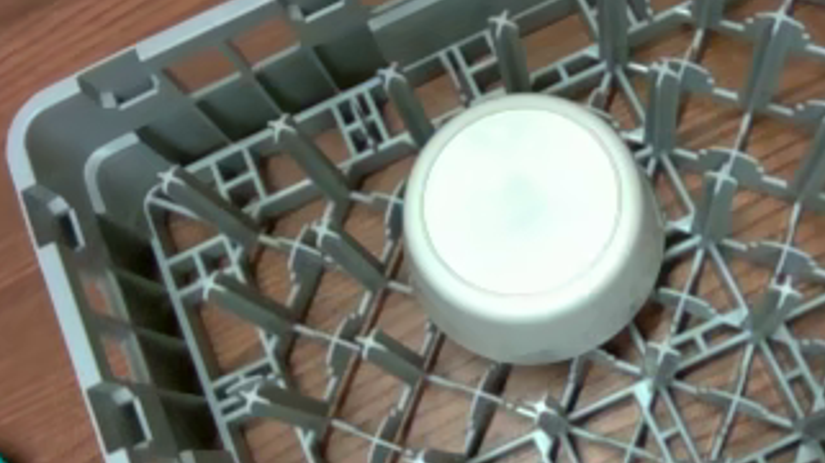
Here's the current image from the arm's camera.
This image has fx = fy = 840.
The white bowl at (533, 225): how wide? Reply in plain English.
The width of the white bowl at (533, 225) is 102 mm.
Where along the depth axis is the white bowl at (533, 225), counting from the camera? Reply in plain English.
The white bowl at (533, 225) has a depth from the camera of 334 mm.
